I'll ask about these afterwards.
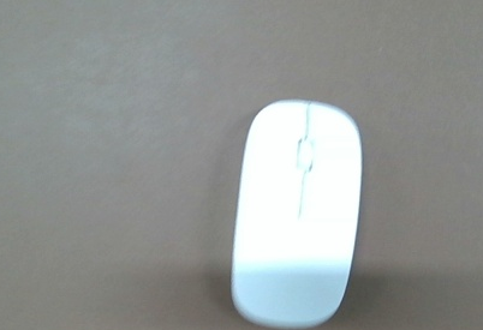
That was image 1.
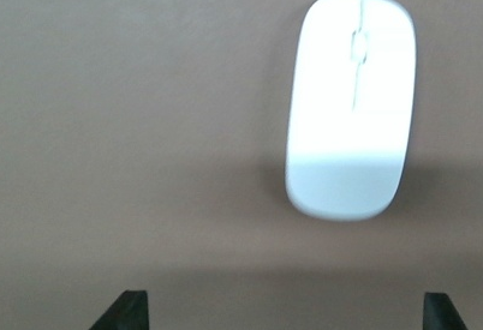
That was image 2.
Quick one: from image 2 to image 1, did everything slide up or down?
down
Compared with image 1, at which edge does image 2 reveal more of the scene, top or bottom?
bottom
